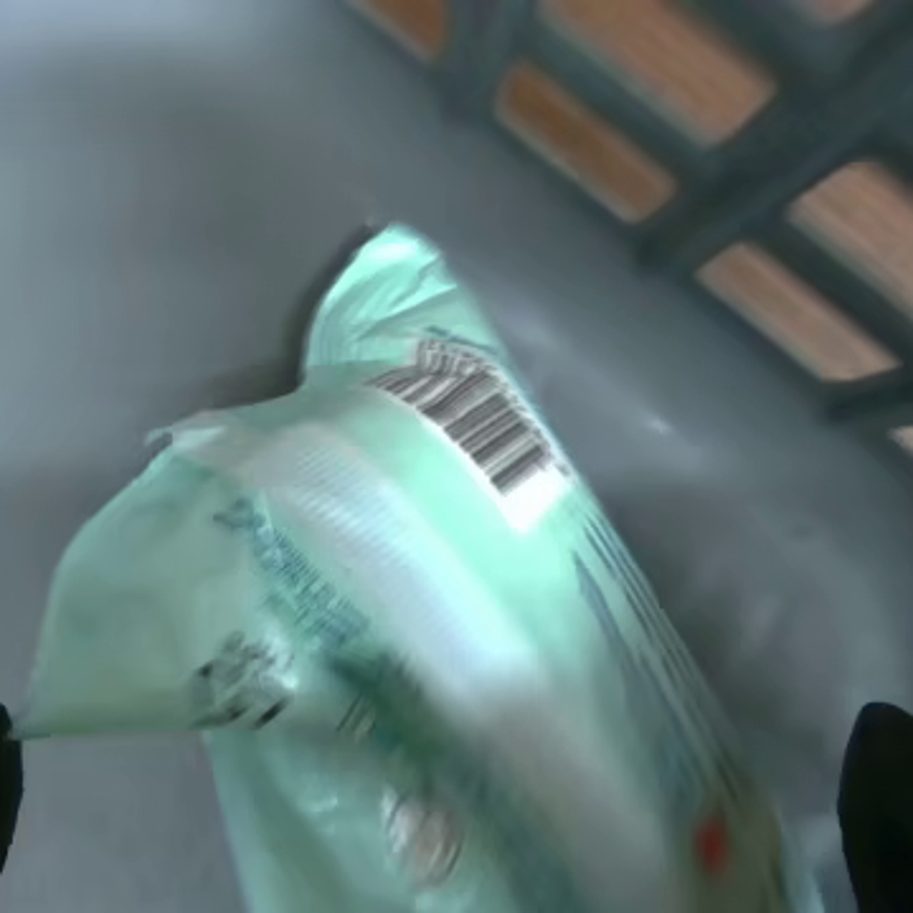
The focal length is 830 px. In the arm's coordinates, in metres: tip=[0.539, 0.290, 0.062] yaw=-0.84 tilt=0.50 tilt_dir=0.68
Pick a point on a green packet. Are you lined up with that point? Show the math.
Green packet: at (351, 594)
Where the gripper would land: (407, 696)
Error right in the picture ~ -0.009 m
Error up in the picture ~ 0.014 m
Picture right, in the arm's axes = (cos(yaw), sin(yaw)) = (cos(-0.84), sin(-0.84)) = (0.667, -0.745)
Picture up, in the arm's axes = (-sin(yaw), cos(yaw)) = (0.745, 0.667)
Move = error right * picture right + error up * picture up = -0.009 * (0.667, -0.745) + 0.014 * (0.745, 0.667) = (0.004, 0.016) m
Target = tip + move = (0.539, 0.290) + (0.004, 0.016) = (0.543, 0.306) m
Distance to move = sqrt(0.004**2 + 0.016**2) = 0.016 m
Lined up (within 0.02 m)? 0.016 < 0.02, so yes
